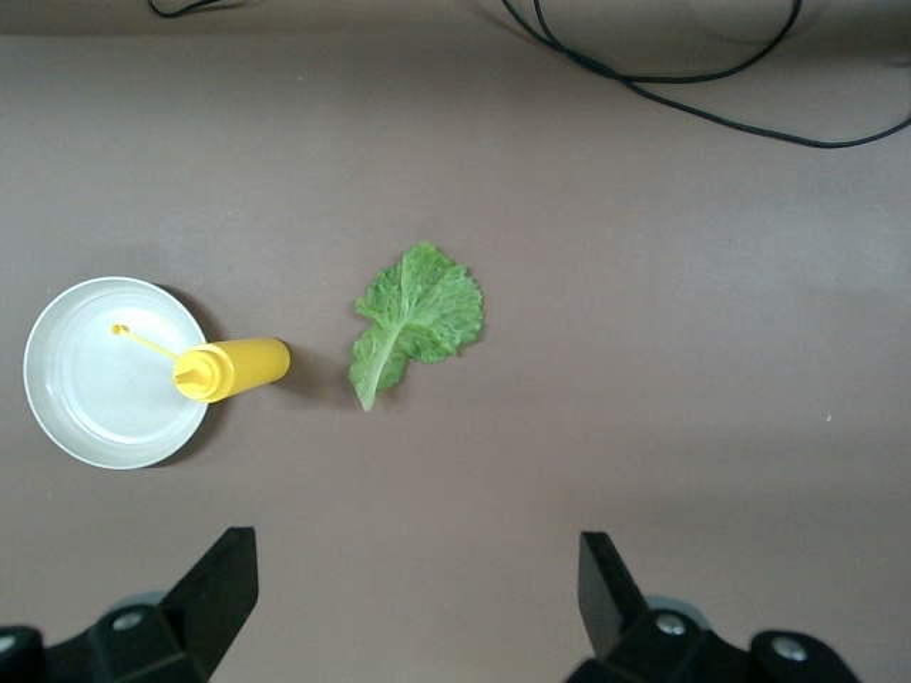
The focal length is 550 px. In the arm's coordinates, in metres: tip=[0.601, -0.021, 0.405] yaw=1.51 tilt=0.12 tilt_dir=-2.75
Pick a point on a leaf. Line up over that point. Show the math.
Leaf: at (422, 302)
Spot straight below the gripper: (466, 398)
Gap right in the picture ≈ -0.042 m
Gap up in the picture ≈ 0.100 m
Picture right, in the arm's axes = (cos(yaw), sin(yaw)) = (cos(1.51), sin(1.51)) = (0.061, 0.998)
Picture up, in the arm's axes = (-sin(yaw), cos(yaw)) = (-0.998, 0.061)
Move = gap right · picture right + gap up · picture up = -0.042 · (0.061, 0.998) + 0.100 · (-0.998, 0.061) = (-0.102, -0.036) m
Target = tip + move = (0.601, -0.021) + (-0.102, -0.036) = (0.499, -0.057) m
Length of the move = √((-0.102)² + (-0.036)²) = 0.108 m
Lined up before moving (within 0.02 m)? 0.108 ≥ 0.02, so no
